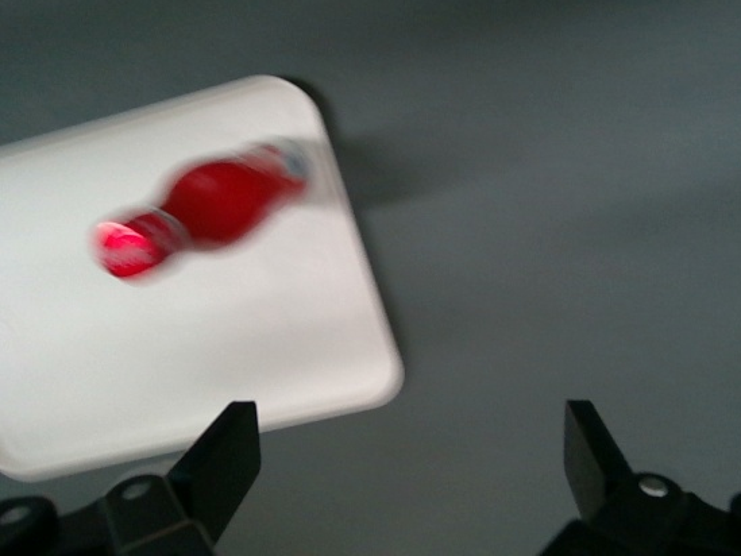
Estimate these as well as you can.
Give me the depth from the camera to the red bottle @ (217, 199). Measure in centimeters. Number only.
26.7
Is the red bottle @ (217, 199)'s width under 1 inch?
no
